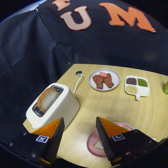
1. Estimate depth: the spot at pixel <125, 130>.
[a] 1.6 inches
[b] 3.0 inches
b
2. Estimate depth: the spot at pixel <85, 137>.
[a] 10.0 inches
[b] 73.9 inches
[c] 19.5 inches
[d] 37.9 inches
a
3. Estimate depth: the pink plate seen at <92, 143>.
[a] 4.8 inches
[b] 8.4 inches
b
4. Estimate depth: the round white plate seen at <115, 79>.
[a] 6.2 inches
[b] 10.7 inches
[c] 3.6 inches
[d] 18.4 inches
d
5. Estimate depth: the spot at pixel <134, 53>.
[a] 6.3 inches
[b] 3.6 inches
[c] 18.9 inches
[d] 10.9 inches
c
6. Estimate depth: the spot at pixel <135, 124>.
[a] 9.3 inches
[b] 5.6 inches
a
